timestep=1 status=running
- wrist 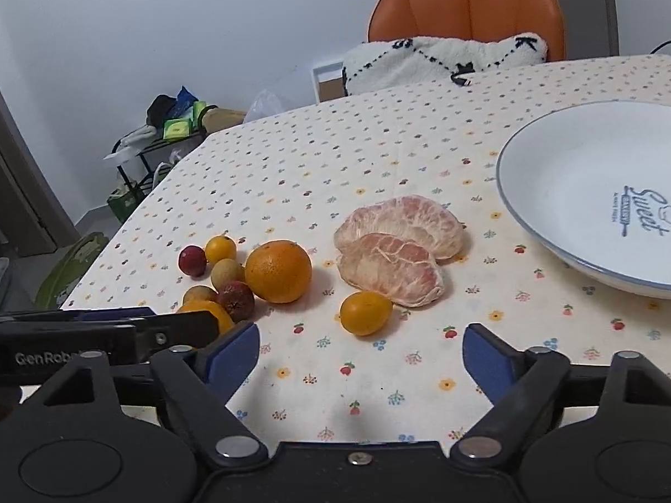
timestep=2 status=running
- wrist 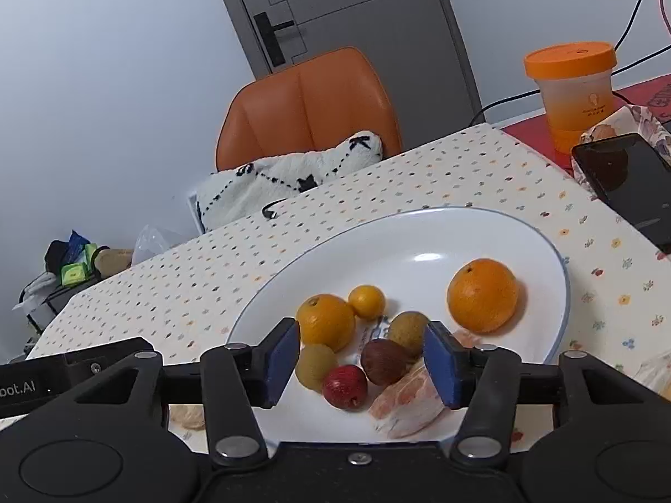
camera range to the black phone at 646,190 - 26.1 centimeters
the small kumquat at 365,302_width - 2.5 centimeters
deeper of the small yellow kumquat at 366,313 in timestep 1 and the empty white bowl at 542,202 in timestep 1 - The empty white bowl
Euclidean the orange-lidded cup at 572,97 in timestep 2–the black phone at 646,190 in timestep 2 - 13.9 centimeters
